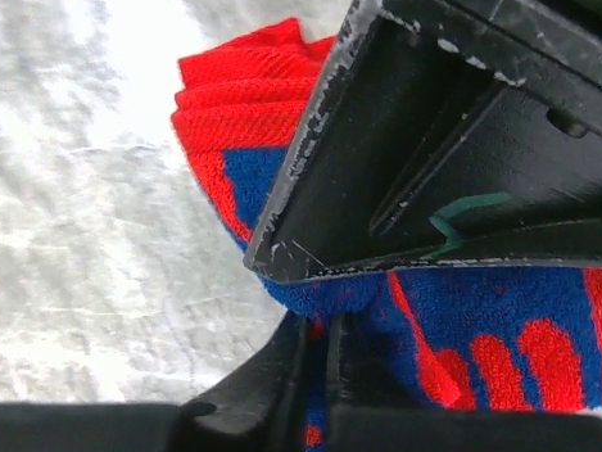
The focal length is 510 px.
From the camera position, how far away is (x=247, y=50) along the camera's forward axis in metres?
0.125

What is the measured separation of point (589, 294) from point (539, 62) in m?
0.103

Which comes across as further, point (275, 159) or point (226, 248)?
point (226, 248)

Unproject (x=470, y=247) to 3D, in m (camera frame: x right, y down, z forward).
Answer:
(0.034, 0.004, 0.099)

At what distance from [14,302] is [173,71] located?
87 millimetres

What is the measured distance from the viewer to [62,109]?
0.495 feet

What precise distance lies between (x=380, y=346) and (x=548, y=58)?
0.304 ft

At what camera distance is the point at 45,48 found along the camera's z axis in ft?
0.486

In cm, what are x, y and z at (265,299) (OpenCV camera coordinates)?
(-1.1, 2.3, 15.8)

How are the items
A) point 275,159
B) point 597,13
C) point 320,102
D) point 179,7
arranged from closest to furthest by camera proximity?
1. point 597,13
2. point 320,102
3. point 275,159
4. point 179,7

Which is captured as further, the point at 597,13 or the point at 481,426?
the point at 597,13

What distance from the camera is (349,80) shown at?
0.081 meters

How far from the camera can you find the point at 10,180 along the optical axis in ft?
0.509

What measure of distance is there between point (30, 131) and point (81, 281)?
46 mm

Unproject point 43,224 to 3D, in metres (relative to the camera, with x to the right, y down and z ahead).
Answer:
(-0.077, 0.000, 0.157)

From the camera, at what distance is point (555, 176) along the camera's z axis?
0.086 m

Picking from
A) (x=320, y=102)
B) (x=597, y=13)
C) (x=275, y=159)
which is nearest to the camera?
(x=597, y=13)

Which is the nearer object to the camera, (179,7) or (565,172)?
(565,172)

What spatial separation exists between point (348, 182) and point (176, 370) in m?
0.098

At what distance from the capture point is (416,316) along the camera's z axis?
146mm

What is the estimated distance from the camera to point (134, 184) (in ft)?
0.504

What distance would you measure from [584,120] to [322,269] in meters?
0.064

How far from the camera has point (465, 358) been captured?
0.478ft
